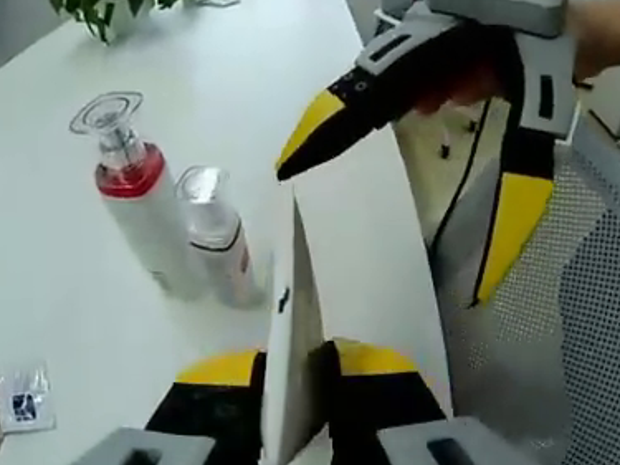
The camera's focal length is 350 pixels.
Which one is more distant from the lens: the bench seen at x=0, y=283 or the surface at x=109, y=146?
The bench seen at x=0, y=283.
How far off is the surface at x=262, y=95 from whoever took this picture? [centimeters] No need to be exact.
49cm.
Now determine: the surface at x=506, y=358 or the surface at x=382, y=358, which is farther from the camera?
The surface at x=506, y=358.
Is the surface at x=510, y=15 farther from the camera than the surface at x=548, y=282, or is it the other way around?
The surface at x=548, y=282.
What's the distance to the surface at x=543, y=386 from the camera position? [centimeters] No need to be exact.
21cm.
